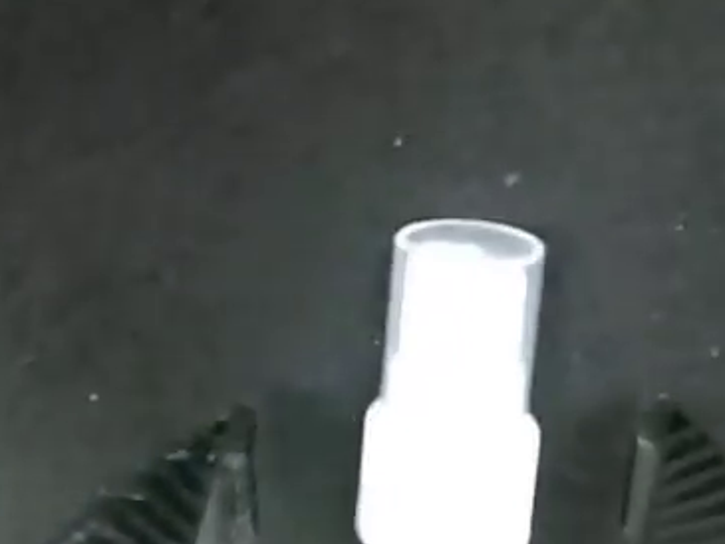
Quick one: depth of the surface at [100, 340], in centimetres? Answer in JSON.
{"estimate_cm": 12.3}
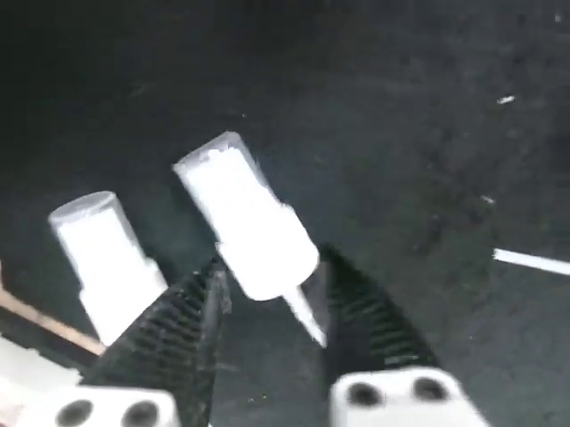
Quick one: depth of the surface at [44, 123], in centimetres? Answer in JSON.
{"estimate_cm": 11.1}
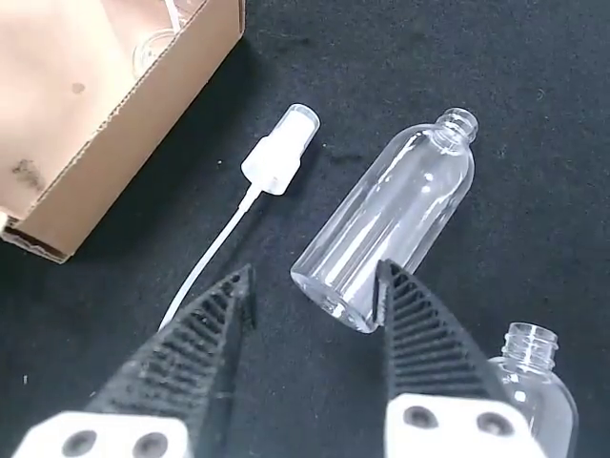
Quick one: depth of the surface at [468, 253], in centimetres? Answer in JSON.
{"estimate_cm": 20.4}
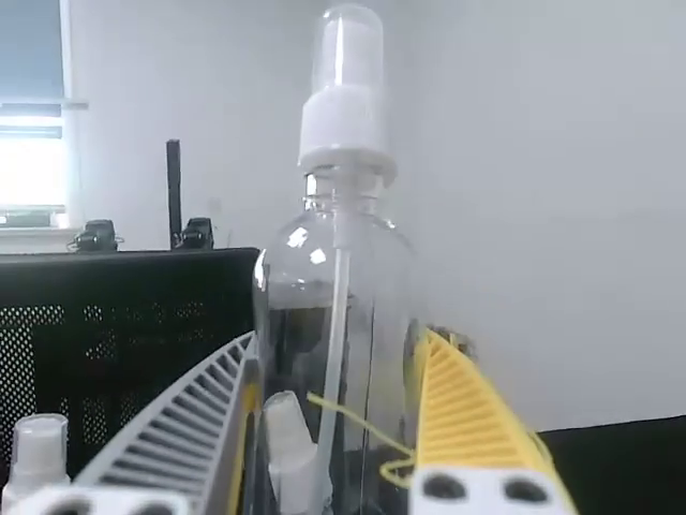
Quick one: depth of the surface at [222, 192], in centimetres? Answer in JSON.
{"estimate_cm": 218.2}
